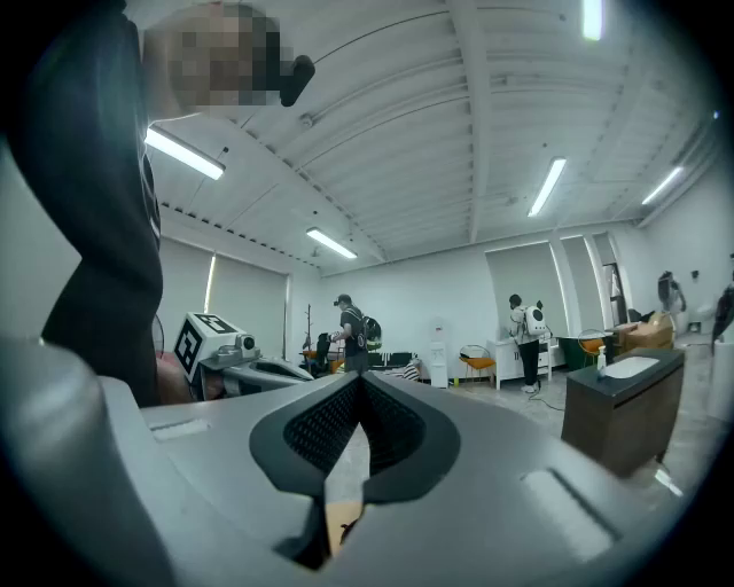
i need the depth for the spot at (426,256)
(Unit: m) 3.62 meters
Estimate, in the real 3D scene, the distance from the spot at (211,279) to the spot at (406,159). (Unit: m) 3.45 meters
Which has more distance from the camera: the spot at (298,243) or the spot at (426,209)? The spot at (298,243)
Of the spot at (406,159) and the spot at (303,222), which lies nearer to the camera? The spot at (406,159)
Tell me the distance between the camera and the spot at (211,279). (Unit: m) 2.44 meters
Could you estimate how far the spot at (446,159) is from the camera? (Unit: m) 1.54 meters
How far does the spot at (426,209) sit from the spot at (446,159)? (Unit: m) 0.90 meters
